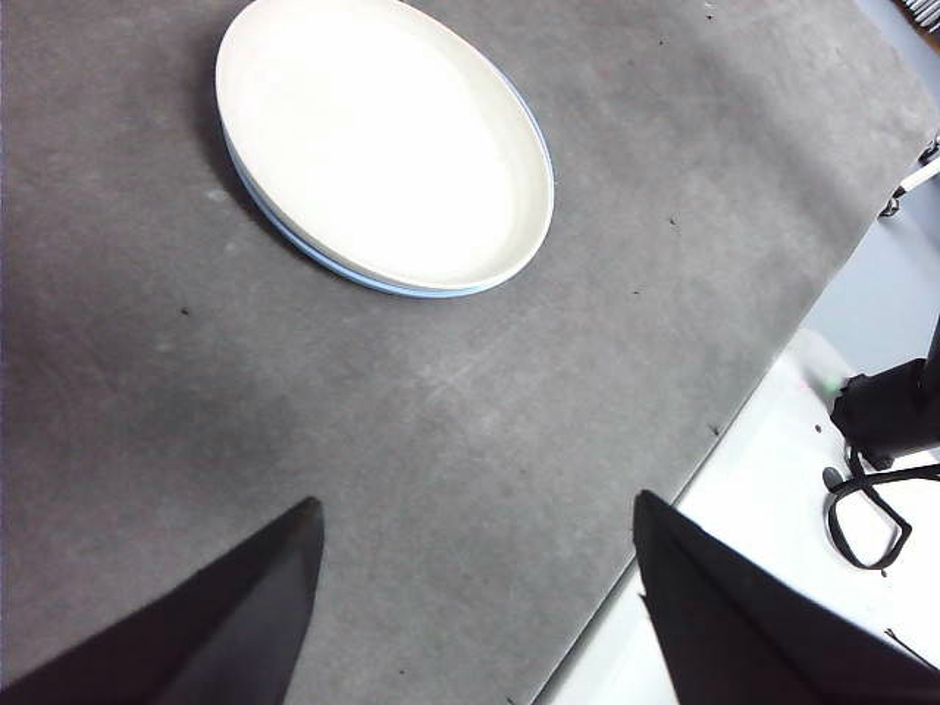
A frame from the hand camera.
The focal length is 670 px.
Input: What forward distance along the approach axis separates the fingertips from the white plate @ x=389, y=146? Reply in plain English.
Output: Measured along the approach axis, the fingertips are short of the white plate @ x=389, y=146 by 32.0 cm.
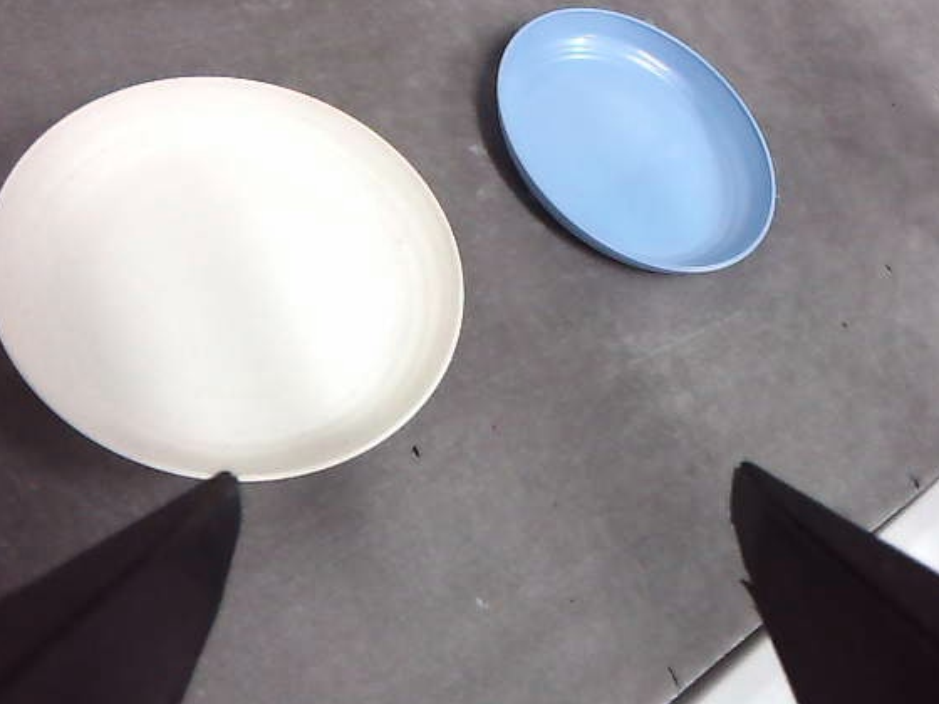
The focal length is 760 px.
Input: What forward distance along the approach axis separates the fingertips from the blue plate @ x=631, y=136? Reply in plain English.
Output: Measured along the approach axis, the fingertips are short of the blue plate @ x=631, y=136 by 40.6 cm.
